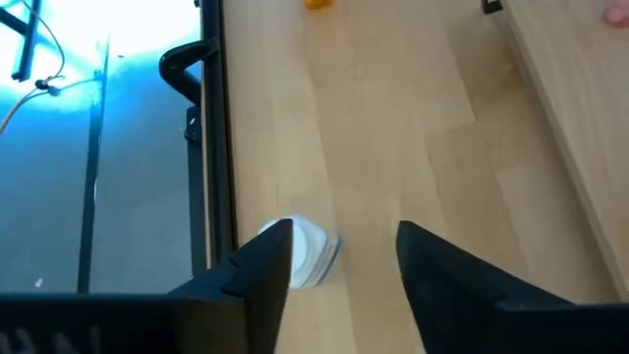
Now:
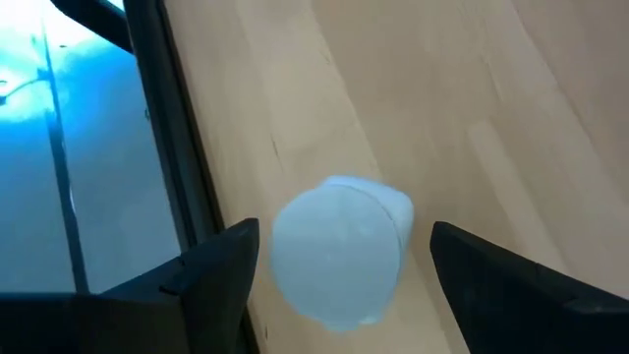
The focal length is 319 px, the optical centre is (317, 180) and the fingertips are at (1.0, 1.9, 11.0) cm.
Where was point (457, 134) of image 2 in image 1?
[381, 205]
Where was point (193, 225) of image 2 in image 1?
[220, 235]
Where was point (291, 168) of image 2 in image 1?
[284, 207]
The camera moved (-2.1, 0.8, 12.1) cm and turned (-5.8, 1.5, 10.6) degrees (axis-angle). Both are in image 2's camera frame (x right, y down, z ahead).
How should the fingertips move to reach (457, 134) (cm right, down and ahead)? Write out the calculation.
In image 1: (381, 205)
Lens distortion: small
With the camera's turn undone = (381, 205) rotated by (5.8, -1.5, -10.6) degrees = (373, 161)
Shift in x = 373 - 457 = -84 px
Pixels from centre = 373 - 317 = 56 px
Depth = (focal length * move right - pixels from centre * move ahead) / shift = (319 * (-2.1) - 56 * 12.1) / (-84) = (-669.9 - 677.6) / (-84) = -1347.5 / (-84) = 16.0 cm
Right of the camera = (x - centre x) * depth / focal length = (457 - 317) * 16.0 / 319 = 7.0 cm
Down from the camera = (y - centre y) * depth / focal length = (134 - 180) * 16.0 / 319 = -2.3 cm
From the fingertips = (right, down, depth) - fingertips = (7.0, -2.3, 16.0) - (1.0, 1.9, 11.0) = (6.0, -4.2, 5.0) cm
Between the fingers? no
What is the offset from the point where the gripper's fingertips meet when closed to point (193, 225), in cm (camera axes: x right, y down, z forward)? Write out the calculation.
In image 1: (220, 235)
Lens distortion: small
With the camera's turn undone = (220, 235) rotated by (5.8, -1.5, -10.6) degrees = (221, 220)
Shift in x = 221 - 193 = 28 px
Pixels from centre = 221 - 317 = -96 px
Depth = (focal length * move right - pixels from centre * move ahead) / shift = (319 * (-2.1) - (-96) * 12.1) / 28 = (-669.9 - (-1161.6)) / 28 = 491.7 / 28 = 17.6 cm
Right of the camera = (x - centre x) * depth / focal length = (193 - 317) * 17.6 / 319 = -6.8 cm
Down from the camera = (y - centre y) * depth / focal length = (225 - 180) * 17.6 / 319 = 2.5 cm
From the fingertips = (right, down, depth) - fingertips = (-6.8, 2.5, 17.6) - (1.0, 1.9, 11.0) = (-7.8, 0.6, 6.6) cm
Between the fingers? no
